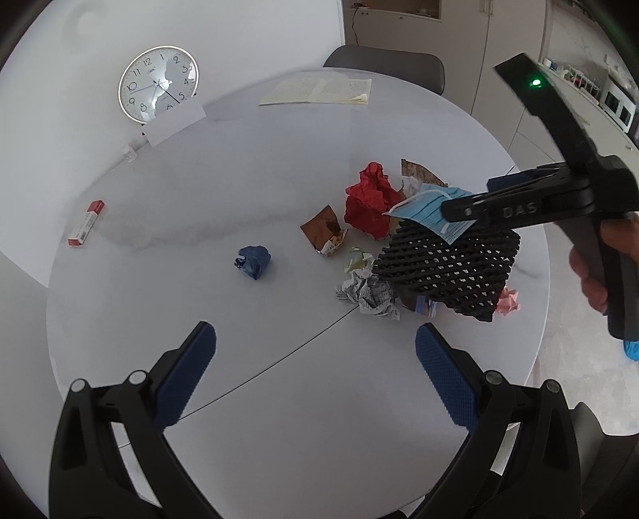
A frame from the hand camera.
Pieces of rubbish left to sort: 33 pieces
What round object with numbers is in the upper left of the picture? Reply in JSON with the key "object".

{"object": "clock"}

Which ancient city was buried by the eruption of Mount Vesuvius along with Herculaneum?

Pompeii

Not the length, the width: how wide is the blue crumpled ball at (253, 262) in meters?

roughly 0.041 m

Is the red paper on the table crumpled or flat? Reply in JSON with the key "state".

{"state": "crumpled"}

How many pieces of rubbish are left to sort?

There are 33 pieces of rubbish left to sort.

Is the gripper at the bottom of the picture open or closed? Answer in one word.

Open

